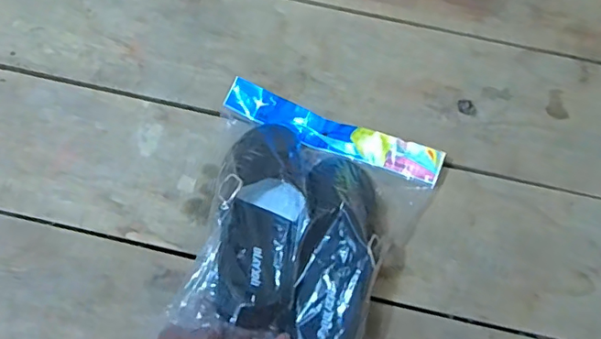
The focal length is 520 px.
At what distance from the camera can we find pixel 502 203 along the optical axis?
2.274 feet

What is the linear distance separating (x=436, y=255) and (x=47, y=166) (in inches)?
20.10

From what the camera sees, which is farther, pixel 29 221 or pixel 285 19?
pixel 285 19

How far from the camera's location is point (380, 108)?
2.279 feet

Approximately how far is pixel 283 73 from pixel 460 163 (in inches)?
10.23

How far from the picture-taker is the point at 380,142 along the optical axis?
664 mm

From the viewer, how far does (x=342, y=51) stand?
0.711 m

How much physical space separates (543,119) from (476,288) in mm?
240

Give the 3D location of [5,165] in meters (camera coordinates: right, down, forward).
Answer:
(-0.382, -0.005, 0.641)

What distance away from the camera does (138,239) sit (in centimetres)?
64.0

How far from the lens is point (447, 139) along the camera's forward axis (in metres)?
0.700

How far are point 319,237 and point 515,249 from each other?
0.902ft

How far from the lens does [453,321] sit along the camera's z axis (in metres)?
0.663

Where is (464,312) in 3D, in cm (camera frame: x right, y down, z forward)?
(19.9, 17.6, 66.4)

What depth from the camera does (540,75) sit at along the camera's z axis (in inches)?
28.89

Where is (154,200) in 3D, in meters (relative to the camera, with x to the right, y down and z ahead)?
(-0.188, 0.039, 0.652)

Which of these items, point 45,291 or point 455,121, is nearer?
point 45,291

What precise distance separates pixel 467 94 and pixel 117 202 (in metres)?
0.481

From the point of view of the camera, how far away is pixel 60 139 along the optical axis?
65.2 centimetres

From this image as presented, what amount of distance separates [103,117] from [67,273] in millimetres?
204
